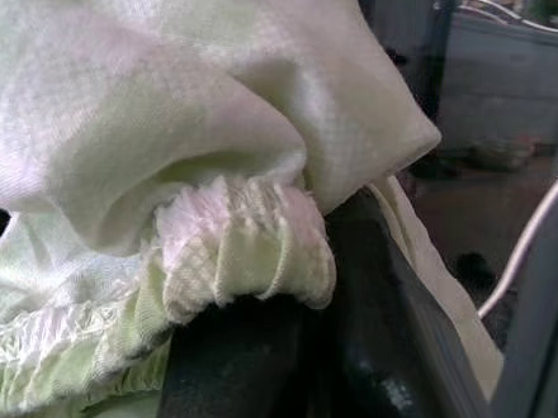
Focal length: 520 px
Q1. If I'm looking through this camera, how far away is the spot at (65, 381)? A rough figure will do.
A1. 74 mm.

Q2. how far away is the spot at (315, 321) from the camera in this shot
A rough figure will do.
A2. 63 mm.

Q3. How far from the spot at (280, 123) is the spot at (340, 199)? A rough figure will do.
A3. 14 mm.

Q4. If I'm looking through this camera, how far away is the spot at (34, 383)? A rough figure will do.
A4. 76 mm.

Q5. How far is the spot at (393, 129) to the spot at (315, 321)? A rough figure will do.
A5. 29 mm.

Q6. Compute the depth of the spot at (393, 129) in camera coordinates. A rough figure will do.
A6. 72 mm.

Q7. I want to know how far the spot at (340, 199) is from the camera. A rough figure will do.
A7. 71 mm.

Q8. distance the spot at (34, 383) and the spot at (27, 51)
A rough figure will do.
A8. 49 mm.

